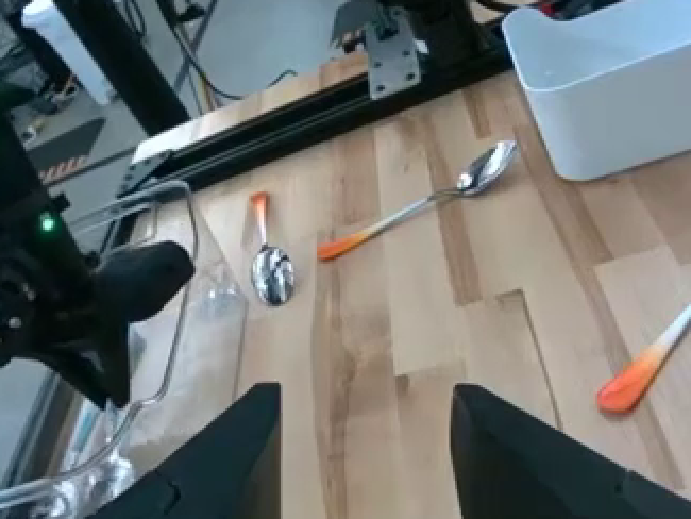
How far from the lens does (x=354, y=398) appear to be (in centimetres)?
42.7

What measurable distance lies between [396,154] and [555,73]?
145 mm

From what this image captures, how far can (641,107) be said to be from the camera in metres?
0.445

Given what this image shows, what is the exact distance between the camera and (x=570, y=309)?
0.413 m

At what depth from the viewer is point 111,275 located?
382 mm

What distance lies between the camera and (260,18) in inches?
151.05

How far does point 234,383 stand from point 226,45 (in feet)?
11.560

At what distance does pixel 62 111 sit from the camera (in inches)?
163.10

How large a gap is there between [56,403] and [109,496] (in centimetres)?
12.2

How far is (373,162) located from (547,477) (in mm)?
558

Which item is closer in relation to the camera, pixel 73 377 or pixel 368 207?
pixel 73 377

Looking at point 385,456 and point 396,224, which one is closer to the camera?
point 385,456

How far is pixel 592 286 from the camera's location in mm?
420

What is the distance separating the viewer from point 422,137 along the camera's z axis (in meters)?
0.622

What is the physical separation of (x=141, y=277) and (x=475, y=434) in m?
0.318

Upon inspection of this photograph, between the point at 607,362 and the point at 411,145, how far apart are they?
0.298 m

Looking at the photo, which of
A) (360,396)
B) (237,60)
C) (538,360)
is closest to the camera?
(538,360)

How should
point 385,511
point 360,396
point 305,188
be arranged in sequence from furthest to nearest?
point 305,188, point 360,396, point 385,511

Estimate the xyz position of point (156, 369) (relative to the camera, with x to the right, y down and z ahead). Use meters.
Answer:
(-0.148, 0.085, 0.527)

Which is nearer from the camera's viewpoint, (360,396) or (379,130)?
(360,396)

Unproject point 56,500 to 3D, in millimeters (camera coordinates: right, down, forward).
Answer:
(-193, 161, 440)

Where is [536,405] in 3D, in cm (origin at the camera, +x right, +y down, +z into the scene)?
(10.2, 7.8, 37.3)

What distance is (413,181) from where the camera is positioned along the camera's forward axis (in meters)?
0.576
